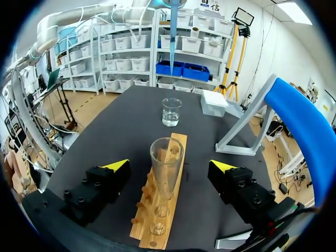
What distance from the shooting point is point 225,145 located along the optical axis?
0.32 meters

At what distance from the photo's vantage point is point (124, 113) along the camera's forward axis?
430mm

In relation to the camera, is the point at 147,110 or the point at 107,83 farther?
the point at 107,83

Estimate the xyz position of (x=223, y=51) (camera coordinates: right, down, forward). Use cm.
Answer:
(96.5, -127.9, 152.4)

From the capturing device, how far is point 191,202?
0.656 ft

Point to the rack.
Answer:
[157, 220]

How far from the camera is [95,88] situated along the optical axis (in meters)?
2.11

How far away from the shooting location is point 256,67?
1.56 meters

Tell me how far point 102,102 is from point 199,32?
2.22 m

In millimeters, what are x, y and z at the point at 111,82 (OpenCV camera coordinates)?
(-1151, -785, 1855)

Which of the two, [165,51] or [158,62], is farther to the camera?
[158,62]

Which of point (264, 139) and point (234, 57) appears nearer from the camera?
point (264, 139)

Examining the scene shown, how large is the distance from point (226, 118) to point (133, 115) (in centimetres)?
40.1

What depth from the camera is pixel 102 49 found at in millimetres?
1547

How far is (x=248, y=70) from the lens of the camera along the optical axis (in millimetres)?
1694

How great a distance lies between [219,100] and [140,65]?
1623mm

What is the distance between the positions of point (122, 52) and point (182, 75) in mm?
1541

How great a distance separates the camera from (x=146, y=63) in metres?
1.66
